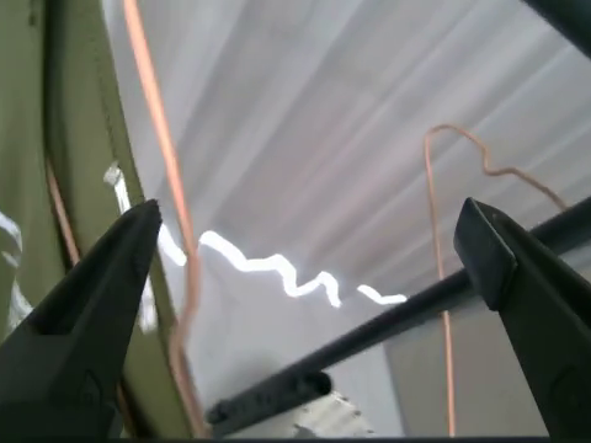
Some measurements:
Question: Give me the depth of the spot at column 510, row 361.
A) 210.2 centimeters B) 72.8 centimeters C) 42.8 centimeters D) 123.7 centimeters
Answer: D) 123.7 centimeters

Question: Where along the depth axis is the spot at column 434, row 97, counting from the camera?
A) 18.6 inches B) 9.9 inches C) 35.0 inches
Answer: C) 35.0 inches

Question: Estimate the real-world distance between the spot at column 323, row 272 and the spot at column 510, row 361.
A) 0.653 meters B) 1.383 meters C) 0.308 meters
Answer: A) 0.653 meters

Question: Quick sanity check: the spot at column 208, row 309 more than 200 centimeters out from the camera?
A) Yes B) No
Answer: B) No

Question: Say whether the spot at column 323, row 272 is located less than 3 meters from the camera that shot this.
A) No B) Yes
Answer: B) Yes

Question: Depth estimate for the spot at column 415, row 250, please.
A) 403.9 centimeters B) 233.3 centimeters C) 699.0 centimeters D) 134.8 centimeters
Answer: D) 134.8 centimeters

